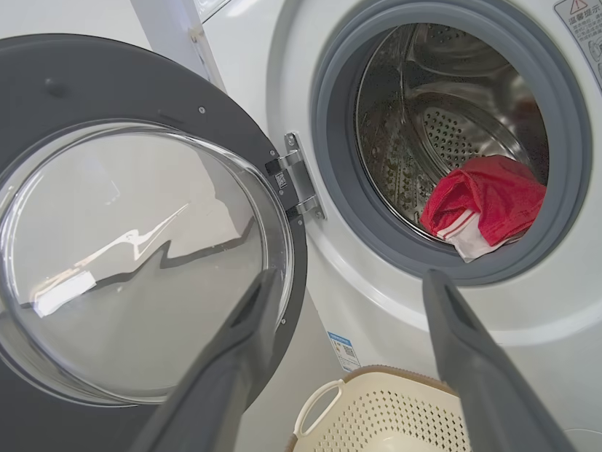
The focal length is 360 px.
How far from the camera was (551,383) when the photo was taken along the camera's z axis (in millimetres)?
361

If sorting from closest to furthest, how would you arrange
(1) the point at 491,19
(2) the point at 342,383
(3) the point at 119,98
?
(1) the point at 491,19, (3) the point at 119,98, (2) the point at 342,383

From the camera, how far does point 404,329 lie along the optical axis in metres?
0.510

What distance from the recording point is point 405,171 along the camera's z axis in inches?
25.76

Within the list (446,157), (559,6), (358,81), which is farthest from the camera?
(446,157)

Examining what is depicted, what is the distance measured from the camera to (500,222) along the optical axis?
16.78 inches

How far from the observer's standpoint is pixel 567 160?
26.7cm

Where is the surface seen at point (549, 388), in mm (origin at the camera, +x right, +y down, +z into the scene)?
(277, 182, 366)

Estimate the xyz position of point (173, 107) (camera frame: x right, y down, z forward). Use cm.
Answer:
(-14.2, -13.3, 41.2)

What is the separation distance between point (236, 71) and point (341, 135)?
16.6 cm

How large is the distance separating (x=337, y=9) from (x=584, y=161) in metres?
0.275

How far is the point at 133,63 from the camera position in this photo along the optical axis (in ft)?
1.254

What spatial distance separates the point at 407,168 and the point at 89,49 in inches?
19.95

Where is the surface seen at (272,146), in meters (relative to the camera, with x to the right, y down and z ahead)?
(-0.038, -0.109, 0.494)

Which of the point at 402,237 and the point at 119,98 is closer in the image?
the point at 119,98

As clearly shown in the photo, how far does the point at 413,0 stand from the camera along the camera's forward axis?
0.299 meters

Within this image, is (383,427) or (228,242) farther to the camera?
(383,427)

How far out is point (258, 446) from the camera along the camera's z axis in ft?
2.174

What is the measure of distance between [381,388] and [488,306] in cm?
24.2

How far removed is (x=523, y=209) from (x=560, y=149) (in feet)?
0.571

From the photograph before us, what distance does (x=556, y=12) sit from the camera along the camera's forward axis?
23.0 centimetres

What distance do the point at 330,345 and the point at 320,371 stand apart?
0.230 feet

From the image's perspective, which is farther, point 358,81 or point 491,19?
point 358,81
